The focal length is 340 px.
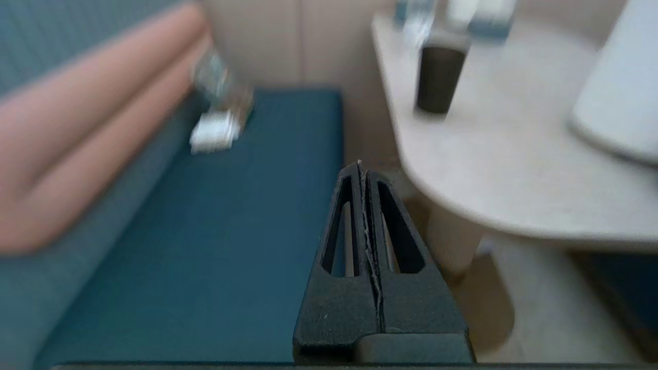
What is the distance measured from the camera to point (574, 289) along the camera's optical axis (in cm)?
111.1

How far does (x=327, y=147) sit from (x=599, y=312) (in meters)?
1.006

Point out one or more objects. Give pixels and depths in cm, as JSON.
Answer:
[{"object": "cup", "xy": [438, 78], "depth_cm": 53.3}]

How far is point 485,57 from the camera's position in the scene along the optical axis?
0.817 m

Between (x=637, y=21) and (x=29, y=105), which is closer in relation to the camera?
(x=637, y=21)

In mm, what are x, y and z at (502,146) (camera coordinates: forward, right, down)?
(502, 259, -65)

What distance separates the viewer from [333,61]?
4.653ft

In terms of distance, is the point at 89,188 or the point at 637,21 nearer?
the point at 637,21

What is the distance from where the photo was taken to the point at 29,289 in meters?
0.519

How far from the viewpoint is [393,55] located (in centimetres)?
82.5

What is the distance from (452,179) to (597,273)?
0.998 metres

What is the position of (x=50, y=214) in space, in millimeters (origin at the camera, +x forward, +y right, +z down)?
(554, -466, 41)

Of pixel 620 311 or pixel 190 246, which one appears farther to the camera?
pixel 620 311

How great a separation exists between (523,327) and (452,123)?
78.8 cm

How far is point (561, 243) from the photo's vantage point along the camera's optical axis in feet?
1.234

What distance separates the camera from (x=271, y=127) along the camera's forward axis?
1.079 metres

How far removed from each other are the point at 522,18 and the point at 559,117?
783 mm

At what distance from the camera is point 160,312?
22.47 inches
